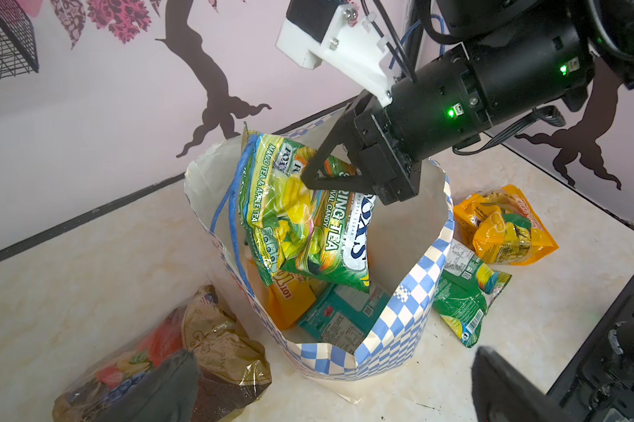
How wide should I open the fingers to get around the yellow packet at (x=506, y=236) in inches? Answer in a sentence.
For the yellow packet at (x=506, y=236), the width is 5.2 inches.
